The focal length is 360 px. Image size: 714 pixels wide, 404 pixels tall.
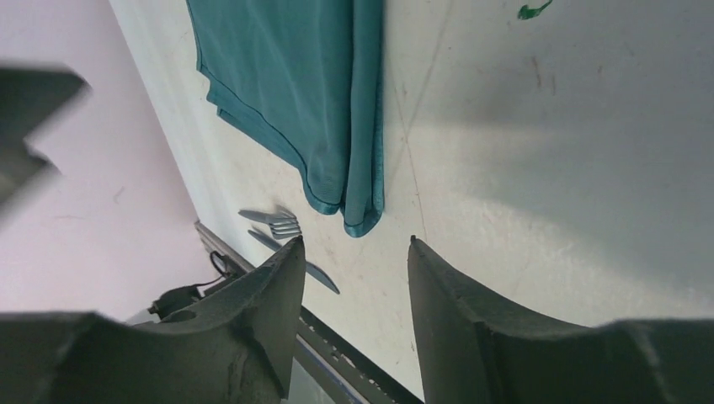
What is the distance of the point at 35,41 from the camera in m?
0.624

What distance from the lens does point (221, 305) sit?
80 millimetres

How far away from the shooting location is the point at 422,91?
15.4 centimetres

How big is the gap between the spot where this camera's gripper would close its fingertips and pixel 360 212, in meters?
0.059

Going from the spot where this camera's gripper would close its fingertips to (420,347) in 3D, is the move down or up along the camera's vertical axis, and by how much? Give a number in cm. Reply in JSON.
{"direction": "down", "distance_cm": 3.0}

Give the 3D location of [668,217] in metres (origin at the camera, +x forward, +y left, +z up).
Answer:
(0.102, -0.087, -0.004)

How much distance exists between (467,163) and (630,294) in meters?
0.072

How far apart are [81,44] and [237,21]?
1.985ft

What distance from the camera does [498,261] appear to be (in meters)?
0.159

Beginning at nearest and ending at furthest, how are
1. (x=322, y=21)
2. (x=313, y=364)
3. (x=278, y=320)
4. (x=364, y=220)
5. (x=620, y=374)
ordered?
1. (x=620, y=374)
2. (x=278, y=320)
3. (x=322, y=21)
4. (x=364, y=220)
5. (x=313, y=364)

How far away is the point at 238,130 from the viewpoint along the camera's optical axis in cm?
35.5

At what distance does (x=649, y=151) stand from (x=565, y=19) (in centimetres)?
4.4

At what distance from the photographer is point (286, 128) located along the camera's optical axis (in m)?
0.268

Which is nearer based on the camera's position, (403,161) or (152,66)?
(403,161)

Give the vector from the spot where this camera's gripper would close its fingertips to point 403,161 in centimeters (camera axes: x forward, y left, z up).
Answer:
(3.2, -2.3, 3.7)

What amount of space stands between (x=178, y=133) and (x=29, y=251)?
393mm

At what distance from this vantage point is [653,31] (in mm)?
89

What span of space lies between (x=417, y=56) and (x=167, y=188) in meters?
0.791

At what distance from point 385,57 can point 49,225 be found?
806 mm

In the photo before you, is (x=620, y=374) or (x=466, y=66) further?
(x=466, y=66)

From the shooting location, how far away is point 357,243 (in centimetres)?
25.6

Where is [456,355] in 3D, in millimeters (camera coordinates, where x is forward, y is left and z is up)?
(76, -20, -32)

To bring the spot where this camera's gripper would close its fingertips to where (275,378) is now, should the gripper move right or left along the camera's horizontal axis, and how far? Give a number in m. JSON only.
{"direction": "left", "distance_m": 0.020}

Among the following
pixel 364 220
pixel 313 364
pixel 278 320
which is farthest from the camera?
pixel 313 364

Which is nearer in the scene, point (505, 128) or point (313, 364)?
point (505, 128)

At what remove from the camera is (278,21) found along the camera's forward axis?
0.216 metres

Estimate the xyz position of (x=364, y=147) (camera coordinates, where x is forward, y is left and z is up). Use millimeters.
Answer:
(190, -2, 29)
